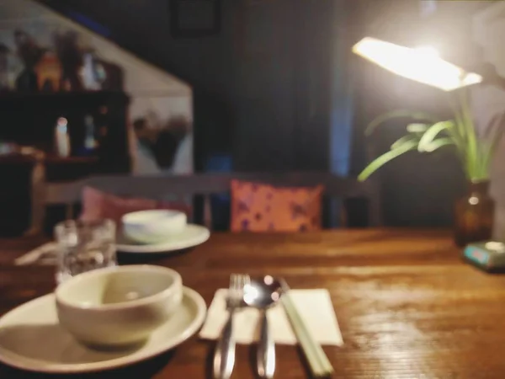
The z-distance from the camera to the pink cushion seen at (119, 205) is 1464 millimeters.
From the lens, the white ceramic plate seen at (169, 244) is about 1013 millimeters away.
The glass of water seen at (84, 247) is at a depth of 942 millimeters.
